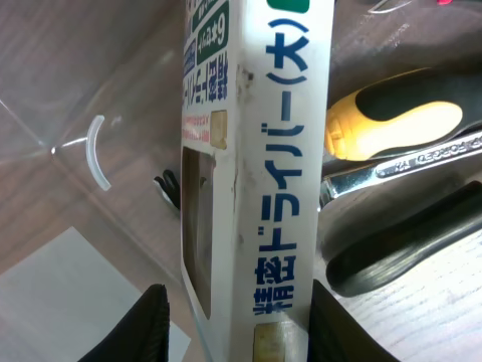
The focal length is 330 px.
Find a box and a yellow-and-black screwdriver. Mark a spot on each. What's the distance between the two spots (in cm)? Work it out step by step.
Box: pixel (256, 41), depth ≈ 6.5 cm
Yellow-and-black screwdriver: pixel (379, 257), depth ≈ 14.1 cm
Offset across the image ≈ 8.2 cm
Depth offset = 14.1 - 6.5 = 7.6 cm
Distance = √(offset across the image² + depth offset²) = √(8.2² + 7.6²) = 11.2 cm
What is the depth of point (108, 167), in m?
0.168
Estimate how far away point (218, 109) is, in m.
0.079
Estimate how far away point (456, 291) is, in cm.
16.2
